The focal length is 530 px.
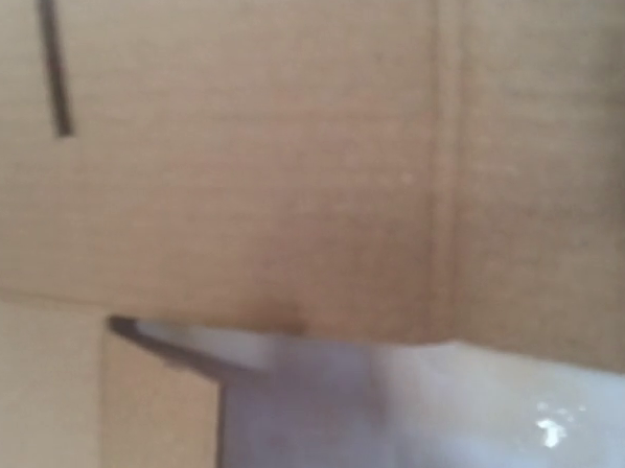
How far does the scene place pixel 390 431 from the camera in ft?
0.355

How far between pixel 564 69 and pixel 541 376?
0.061 metres

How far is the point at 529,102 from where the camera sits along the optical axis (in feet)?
0.298

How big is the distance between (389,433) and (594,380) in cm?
4.5

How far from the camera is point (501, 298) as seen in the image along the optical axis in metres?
0.092

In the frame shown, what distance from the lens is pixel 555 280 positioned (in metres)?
0.091

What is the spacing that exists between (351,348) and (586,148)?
2.36 inches

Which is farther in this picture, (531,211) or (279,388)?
(279,388)

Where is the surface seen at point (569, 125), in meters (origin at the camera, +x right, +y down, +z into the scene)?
(0.047, -0.020, 0.091)

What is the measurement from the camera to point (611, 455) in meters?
0.102

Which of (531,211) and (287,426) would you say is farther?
(287,426)

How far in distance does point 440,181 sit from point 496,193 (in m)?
0.010

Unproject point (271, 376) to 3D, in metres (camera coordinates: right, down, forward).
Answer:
(-0.009, 0.030, 0.111)

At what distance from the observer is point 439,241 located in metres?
0.092

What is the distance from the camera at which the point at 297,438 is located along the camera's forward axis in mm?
111

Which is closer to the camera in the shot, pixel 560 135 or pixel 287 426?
pixel 560 135

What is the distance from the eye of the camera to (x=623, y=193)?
9.1cm

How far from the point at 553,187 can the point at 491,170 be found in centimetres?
1.2

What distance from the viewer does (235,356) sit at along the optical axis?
0.112 metres

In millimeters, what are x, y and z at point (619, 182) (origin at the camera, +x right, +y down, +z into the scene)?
(57, -10, 91)
